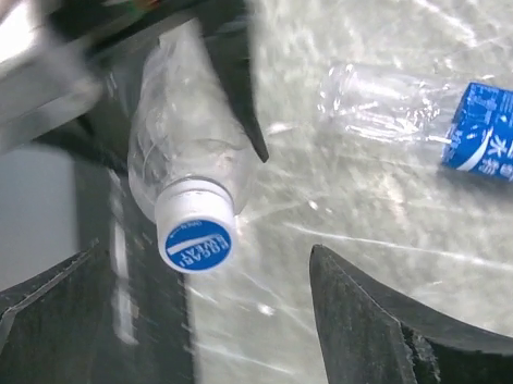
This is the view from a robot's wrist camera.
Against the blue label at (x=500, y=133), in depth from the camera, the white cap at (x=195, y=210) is closer.
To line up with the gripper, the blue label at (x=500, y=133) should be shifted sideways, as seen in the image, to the left.
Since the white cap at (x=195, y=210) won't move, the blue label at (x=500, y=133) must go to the left in the image to meet it.
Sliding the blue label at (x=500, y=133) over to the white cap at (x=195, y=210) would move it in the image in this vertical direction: down.
